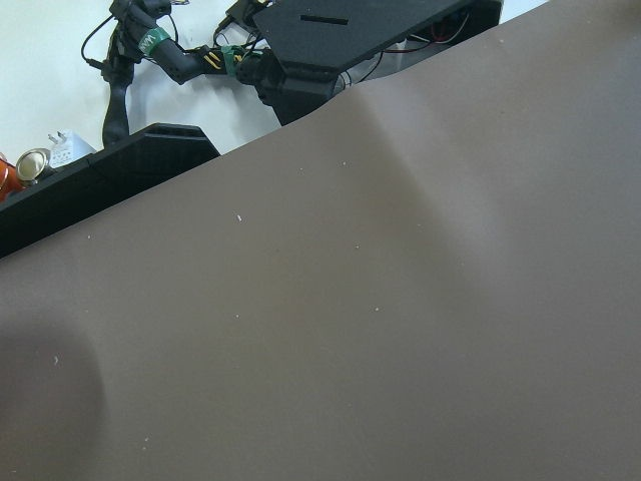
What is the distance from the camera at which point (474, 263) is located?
39.4 centimetres

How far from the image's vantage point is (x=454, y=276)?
39.3 cm

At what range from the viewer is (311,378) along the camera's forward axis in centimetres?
38.7

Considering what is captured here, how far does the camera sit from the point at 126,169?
47.2cm

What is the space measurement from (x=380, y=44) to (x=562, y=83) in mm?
177

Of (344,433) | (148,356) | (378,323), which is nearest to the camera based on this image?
(344,433)

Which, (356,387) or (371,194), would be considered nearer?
(356,387)

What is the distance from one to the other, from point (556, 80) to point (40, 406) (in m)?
0.565

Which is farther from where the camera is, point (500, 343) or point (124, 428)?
point (124, 428)

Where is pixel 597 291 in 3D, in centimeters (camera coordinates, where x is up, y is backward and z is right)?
(-3.8, -36.8, 21.9)

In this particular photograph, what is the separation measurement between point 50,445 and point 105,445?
55 mm

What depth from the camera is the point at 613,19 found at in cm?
44.9

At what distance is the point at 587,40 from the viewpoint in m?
0.446

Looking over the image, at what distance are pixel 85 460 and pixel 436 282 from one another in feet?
1.107

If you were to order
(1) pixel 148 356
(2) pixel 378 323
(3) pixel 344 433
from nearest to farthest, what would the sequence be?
(3) pixel 344 433 → (2) pixel 378 323 → (1) pixel 148 356

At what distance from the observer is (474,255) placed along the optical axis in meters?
0.396

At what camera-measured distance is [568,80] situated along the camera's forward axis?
43.4 cm

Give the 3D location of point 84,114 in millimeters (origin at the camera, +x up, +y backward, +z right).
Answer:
(182, -659, -335)

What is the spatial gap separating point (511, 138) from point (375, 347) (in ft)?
0.742

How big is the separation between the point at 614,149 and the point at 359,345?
278mm

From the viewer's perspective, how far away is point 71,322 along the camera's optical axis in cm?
44.8

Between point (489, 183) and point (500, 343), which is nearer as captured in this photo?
point (500, 343)

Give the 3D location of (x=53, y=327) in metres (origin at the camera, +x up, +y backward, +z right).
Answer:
(-0.081, -0.450, -0.259)
